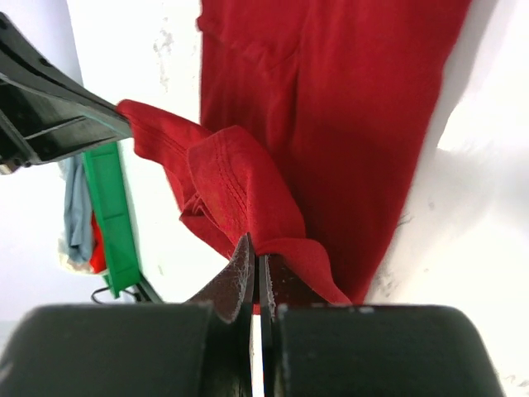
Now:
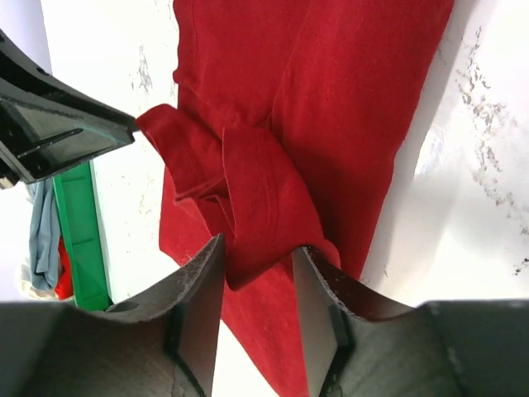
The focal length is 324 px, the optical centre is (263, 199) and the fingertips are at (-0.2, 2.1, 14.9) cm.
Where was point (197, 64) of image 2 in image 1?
[220, 6]
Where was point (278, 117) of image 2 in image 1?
[307, 47]
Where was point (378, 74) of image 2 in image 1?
out of view
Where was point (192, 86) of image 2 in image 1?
[216, 31]
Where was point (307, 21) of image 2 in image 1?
out of view
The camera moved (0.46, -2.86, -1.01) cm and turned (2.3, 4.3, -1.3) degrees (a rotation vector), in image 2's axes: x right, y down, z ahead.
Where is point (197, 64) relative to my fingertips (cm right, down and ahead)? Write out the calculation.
Same point in image 1: (220, 6)
Lens distortion: small
Corrected for the turn = (220, 6) rotated by (-2.3, -4.3, 1.3) degrees = (200, 20)
Disparity in y = 20 − 64 = -44 px
Pixels from centre = 20 − 199 = -179 px
Depth = (focal length × move down − pixels from centre × move ahead) ÷ disparity = (324 × (-2.86) − (-179) × (-1.01)) ÷ (-44) = (-926.64 − 180.79) ÷ (-44) = -1107.43 ÷ (-44) = 25.2 cm
Right of the camera = (x − centre x) × depth ÷ focal length = (197 − 263) × 25.2 ÷ 324 = -5.1 cm
Down from the camera = (y − centre y) × depth ÷ focal length = (64 − 199) × 25.2 ÷ 324 = -10.5 cm
Offset = (right, down, depth) − fingertips = (-5.1, -10.5, 25.2) − (-0.2, 2.1, 14.9) = (-4.9, -12.6, 10.3) cm
Between the fingers? no
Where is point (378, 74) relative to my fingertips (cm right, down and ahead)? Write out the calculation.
Same point in image 1: out of view, so can't triangulate
Estimated depth ≈ 13.9 cm
Right of the camera = (x − centre x) × depth ÷ focal length = (378 − 263) × 13.9 ÷ 324 = 4.9 cm
Down from the camera = (y − centre y) × depth ÷ focal length = (74 − 199) × 13.9 ÷ 324 = -5.4 cm
Offset = (right, down, depth) − fingertips = (4.9, -5.4, 13.9) − (-0.2, 2.1, 14.9) = (5.1, -7.5, -1.0) cm
Between the fingers? no
